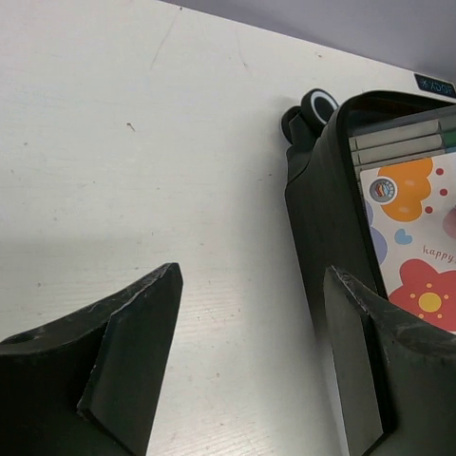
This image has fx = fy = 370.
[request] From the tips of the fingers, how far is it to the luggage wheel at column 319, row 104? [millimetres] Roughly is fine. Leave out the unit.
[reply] 311
